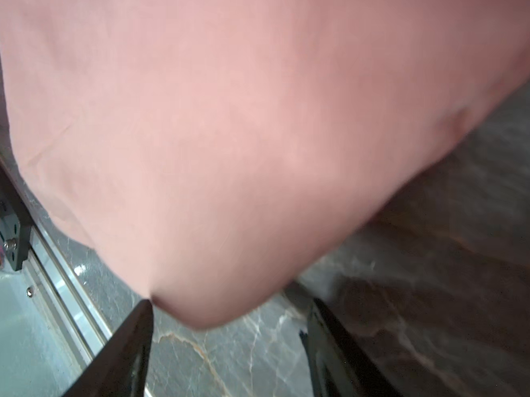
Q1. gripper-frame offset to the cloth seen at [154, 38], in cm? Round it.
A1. Left by 2cm, up by 8cm and forward by 2cm.

